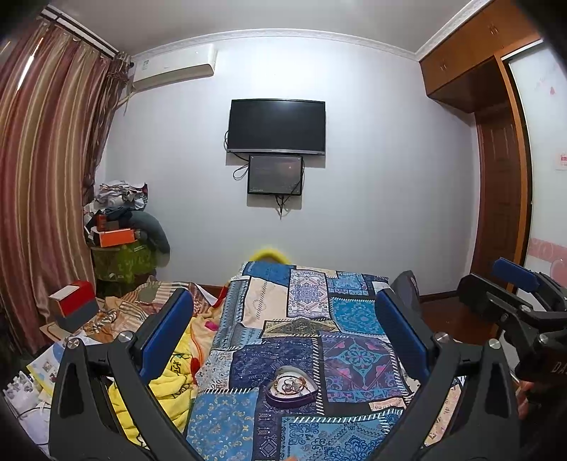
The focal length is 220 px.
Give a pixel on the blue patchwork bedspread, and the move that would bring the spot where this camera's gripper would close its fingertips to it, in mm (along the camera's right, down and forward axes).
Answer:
[347,358], offset (154, 280, 314)

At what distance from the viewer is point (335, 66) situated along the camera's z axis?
1.477 meters

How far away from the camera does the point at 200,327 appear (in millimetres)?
663

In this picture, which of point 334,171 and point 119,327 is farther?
point 334,171

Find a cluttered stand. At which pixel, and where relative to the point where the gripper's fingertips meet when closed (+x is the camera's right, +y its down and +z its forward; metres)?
[122,255], offset (-1.157, 0.160, 1.104)

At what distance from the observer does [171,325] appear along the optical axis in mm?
88

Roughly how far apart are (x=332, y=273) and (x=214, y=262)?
3.504ft

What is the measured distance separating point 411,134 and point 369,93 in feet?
1.707

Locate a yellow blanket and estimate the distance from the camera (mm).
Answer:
(170,382), 391 mm

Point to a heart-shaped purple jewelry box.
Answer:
(291, 388)

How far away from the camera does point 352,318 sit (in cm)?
77.1

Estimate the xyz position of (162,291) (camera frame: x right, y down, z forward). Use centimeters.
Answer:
(-68.6, 35.4, 104.9)

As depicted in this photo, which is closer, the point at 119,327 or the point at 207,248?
the point at 119,327

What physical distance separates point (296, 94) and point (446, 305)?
2.442m

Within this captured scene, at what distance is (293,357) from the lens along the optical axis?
1.516 feet

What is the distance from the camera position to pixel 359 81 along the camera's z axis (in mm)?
1499

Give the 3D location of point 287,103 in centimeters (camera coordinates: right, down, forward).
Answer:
(2.2, -95.7, 147.8)

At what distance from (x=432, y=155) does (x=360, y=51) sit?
1.183 meters

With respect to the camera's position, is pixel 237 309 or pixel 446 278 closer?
pixel 237 309

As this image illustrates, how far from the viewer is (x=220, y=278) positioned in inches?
69.28

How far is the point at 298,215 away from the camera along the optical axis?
5.510 ft
